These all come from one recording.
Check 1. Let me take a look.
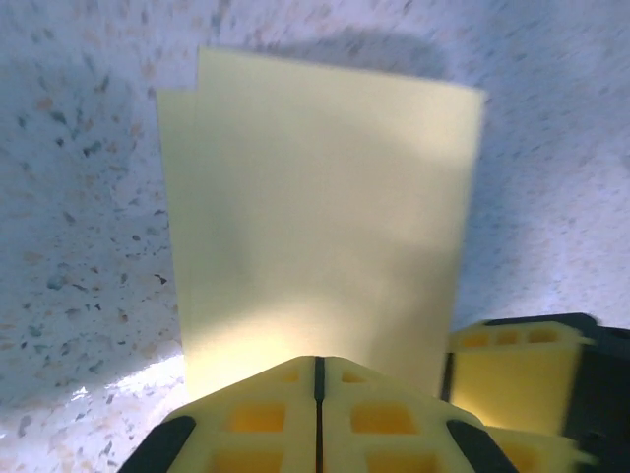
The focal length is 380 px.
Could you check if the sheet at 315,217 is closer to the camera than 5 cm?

No.

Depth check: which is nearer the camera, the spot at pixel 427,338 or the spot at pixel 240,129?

spot at pixel 240,129

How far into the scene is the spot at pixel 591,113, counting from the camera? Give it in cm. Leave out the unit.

19.3

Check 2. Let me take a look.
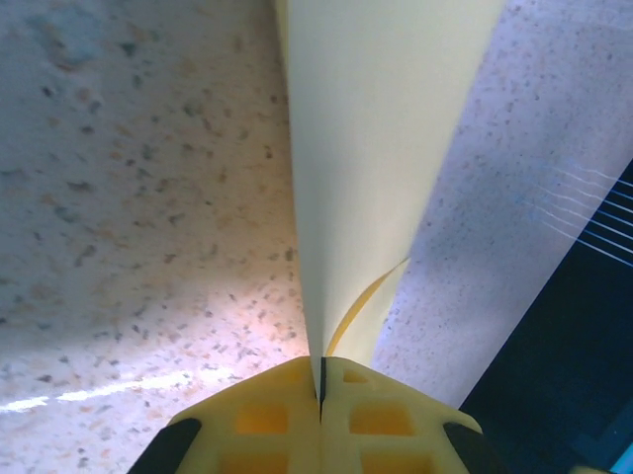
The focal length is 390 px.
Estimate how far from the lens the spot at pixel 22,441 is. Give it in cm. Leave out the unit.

8.2

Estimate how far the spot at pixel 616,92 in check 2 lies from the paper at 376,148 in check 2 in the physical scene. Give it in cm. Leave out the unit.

27.7

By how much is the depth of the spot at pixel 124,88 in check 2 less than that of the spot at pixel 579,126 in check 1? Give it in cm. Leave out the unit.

12.8

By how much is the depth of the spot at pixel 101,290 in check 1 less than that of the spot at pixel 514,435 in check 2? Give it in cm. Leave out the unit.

53.4

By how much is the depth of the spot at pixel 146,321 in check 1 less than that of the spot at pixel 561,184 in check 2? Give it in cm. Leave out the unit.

21.4

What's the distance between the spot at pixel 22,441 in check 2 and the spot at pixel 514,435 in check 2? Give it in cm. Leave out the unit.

72.3

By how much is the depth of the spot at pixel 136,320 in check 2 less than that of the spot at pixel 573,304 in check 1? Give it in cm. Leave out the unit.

14.6

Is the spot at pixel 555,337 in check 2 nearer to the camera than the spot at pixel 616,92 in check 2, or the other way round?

spot at pixel 616,92 in check 2

